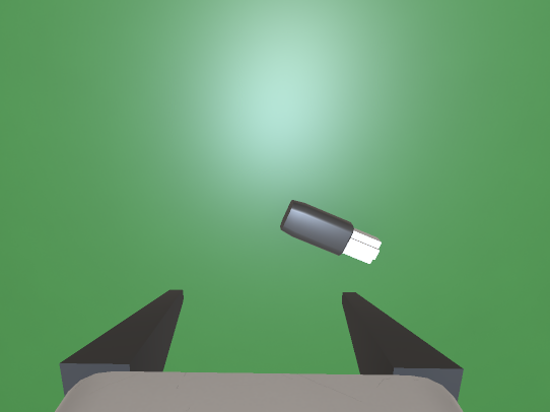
**Question:** camera to the plug at pixel [329, 231] distance pls
Answer in millimetres.
**Answer:** 175 mm

**Question:** How far is the spot at [420, 188] from me, looking through this camera (millimetres)?
**Answer:** 184 mm

**Question:** How far is the spot at [152, 16] from where the picture was taken (millimetres)?
**Answer:** 163 mm

**Question:** Please estimate how far the spot at [228, 199] lies from the plug at pixel [329, 231]. Answer in millimetres.
**Answer:** 48 mm

**Question:** Can you tell how far the spot at [217, 237] is from the camera (millimetres)?
**Answer:** 187 mm

**Question:** Please report the distance between the lens and the spot at [228, 199]. Answer in millimetres.
**Answer:** 183 mm

**Question:** what depth is the spot at [111, 191] at
Answer in millimetres.
**Answer:** 180 mm

